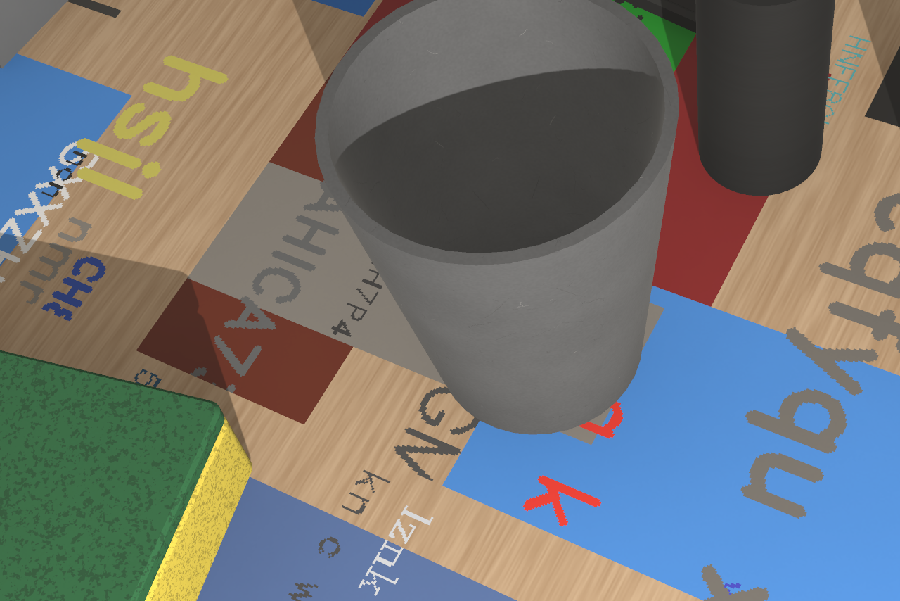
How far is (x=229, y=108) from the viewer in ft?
1.581

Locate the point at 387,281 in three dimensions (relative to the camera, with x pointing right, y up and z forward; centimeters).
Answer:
(-1.4, 0.4, 35.4)

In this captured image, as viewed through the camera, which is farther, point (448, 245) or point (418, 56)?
point (448, 245)

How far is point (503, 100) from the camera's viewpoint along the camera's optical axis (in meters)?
0.384

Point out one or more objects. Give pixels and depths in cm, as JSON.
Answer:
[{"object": "cup", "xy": [510, 174], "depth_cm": 40.4}]

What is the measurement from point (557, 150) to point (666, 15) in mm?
98

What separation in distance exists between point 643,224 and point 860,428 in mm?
100

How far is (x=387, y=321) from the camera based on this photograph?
1.415 feet

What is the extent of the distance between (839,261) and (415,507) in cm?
13.3

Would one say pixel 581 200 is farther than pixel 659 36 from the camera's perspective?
No

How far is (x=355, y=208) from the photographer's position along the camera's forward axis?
12.94 inches

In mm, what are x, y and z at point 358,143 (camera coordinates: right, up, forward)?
(-21, 37, 360)

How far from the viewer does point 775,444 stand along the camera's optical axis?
0.394 m

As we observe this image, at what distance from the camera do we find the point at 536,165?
0.401 meters

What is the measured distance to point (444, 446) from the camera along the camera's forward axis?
408 millimetres

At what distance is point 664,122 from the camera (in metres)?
0.329

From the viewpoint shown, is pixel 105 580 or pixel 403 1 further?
pixel 403 1

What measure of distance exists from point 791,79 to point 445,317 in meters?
0.117
